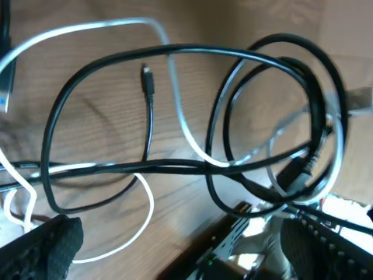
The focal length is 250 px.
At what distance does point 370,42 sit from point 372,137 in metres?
0.252

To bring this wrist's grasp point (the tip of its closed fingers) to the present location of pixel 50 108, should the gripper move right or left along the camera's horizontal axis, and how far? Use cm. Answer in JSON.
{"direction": "left", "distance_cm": 9.7}

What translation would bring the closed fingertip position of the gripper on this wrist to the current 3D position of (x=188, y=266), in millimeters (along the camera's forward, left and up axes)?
(308, -5, -169)

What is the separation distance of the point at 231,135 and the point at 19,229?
33.1cm

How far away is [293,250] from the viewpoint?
3.89 inches

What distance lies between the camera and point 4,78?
0.496 feet

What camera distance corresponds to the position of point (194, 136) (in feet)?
1.125

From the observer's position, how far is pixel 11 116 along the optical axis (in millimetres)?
163

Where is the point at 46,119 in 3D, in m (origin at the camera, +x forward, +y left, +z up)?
(0.182, 0.102, 0.015)

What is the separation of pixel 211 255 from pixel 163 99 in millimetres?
294

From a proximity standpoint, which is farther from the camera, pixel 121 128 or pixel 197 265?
pixel 197 265

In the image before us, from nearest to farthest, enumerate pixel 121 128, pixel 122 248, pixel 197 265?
1. pixel 121 128
2. pixel 122 248
3. pixel 197 265

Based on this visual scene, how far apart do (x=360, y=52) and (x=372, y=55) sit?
0.029 m

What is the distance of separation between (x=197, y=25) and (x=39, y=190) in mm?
231

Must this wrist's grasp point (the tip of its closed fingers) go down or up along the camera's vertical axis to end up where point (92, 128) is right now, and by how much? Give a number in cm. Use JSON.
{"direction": "up", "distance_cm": 4.3}

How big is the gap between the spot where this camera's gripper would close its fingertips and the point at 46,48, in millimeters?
153

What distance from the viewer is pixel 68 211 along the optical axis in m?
0.213

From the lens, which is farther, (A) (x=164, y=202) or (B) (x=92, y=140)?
(A) (x=164, y=202)

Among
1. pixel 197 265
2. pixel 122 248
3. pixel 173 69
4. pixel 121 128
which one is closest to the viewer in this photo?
pixel 121 128

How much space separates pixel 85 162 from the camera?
0.218 m

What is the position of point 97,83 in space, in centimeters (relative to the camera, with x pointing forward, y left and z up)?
(20.7, 7.3, 4.6)

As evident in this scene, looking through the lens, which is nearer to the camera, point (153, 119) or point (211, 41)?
point (153, 119)

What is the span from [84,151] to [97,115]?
0.108ft

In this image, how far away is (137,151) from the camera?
0.264 meters

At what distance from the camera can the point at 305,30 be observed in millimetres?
611

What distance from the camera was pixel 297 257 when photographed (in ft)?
0.313

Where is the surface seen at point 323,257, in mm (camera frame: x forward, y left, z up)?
(78, -43, -37)
